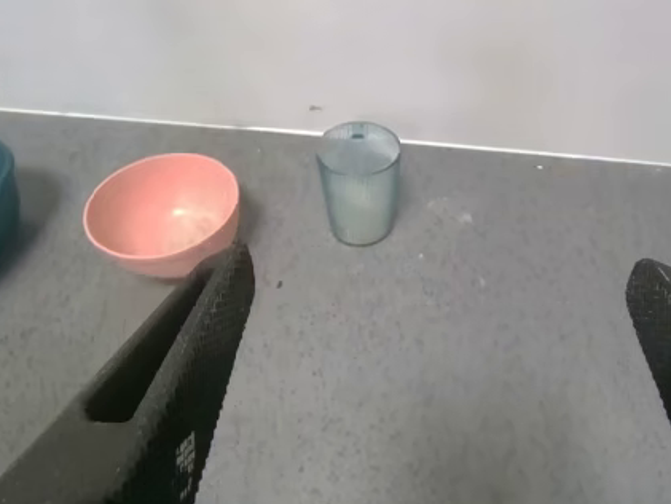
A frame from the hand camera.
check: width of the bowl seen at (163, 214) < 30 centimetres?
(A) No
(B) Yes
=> B
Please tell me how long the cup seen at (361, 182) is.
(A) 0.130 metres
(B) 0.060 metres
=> A
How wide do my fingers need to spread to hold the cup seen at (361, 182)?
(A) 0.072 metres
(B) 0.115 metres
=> A
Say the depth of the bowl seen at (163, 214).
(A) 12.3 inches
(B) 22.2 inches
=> B
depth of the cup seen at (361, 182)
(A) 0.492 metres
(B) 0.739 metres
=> A
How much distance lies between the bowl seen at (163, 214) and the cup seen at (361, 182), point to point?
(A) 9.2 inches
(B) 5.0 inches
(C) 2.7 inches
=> A
